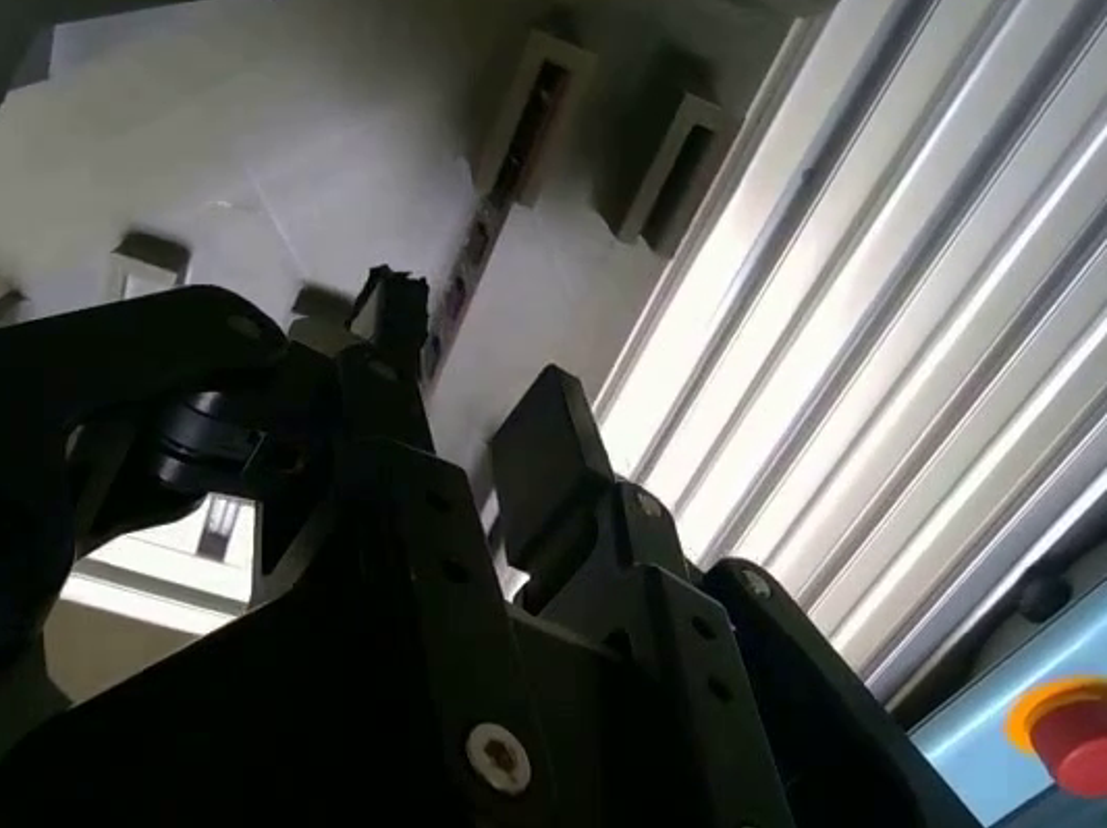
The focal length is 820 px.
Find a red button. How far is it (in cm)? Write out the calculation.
Location: (1068, 733)
Endpoints: (1068, 702), (1068, 789)
Size in the image = 789 - 702 = 87 px
Real size ≈ 2.6 cm
Depth = focal length * real size / size in the image = 820 * 2.6 / 87 = 24.5 cm
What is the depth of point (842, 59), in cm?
19.9
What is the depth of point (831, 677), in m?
0.096
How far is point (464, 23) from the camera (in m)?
0.189
